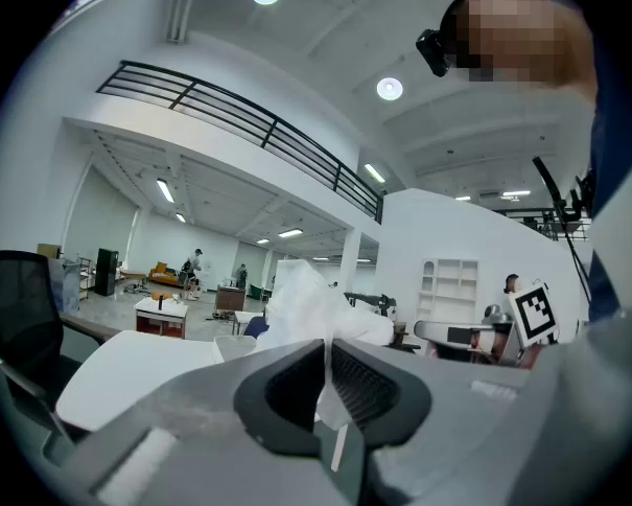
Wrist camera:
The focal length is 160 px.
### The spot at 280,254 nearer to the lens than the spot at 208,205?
No

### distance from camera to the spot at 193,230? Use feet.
17.6

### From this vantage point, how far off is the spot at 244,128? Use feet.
6.3

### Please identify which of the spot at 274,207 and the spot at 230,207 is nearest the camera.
spot at 274,207

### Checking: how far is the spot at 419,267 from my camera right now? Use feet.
8.8

